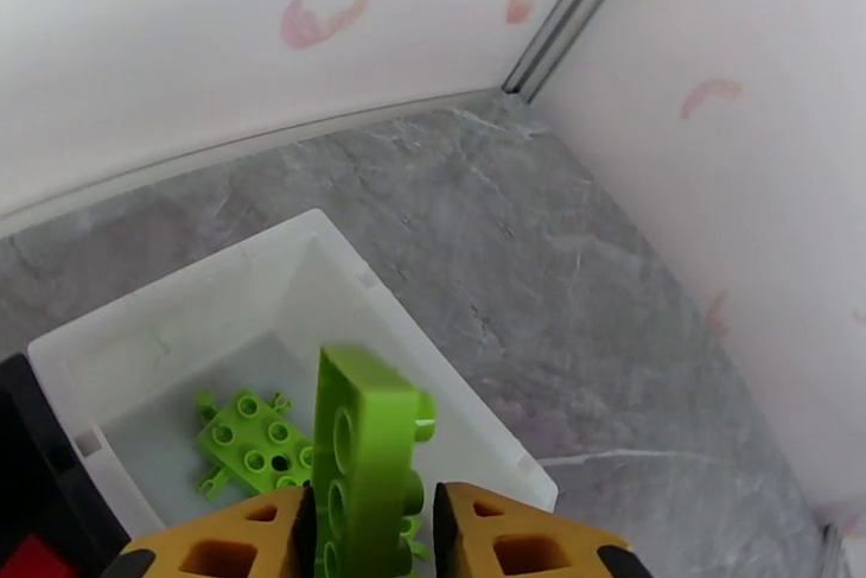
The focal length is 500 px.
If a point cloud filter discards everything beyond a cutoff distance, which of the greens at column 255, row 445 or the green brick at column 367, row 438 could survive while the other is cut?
the green brick
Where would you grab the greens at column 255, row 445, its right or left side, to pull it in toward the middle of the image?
right
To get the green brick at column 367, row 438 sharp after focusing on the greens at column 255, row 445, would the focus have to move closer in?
yes
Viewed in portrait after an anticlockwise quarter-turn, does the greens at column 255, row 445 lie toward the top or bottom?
bottom
